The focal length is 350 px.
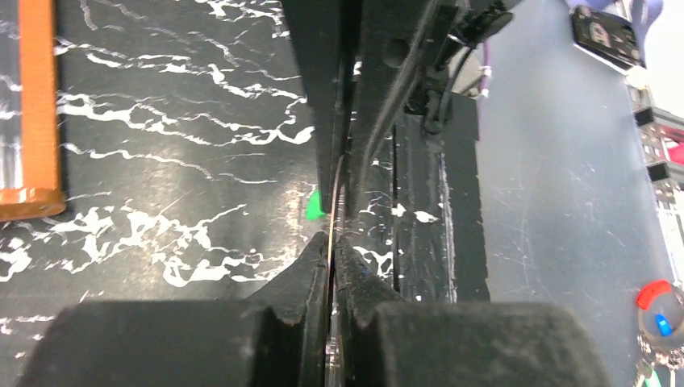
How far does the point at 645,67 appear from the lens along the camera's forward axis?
672 mm

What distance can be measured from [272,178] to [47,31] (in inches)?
8.56

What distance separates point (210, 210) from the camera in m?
0.313

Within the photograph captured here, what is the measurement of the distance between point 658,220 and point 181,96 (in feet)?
2.422

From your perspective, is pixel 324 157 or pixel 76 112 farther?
pixel 76 112

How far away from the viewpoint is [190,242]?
300mm

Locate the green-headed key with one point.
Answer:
(314, 205)

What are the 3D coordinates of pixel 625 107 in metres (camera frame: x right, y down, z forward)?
(0.531, -0.164, 0.631)

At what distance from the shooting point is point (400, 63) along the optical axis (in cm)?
11.1

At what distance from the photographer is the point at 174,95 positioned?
0.329m

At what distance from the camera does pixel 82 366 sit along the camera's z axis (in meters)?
0.030

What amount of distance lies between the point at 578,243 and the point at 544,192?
0.285 feet

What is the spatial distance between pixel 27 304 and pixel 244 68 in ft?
0.897

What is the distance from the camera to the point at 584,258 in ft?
1.575

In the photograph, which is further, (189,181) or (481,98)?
(481,98)

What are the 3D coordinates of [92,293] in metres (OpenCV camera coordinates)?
(-0.187, 0.074, 0.264)

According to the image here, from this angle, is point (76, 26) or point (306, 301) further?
point (76, 26)

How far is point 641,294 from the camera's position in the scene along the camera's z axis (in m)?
0.502
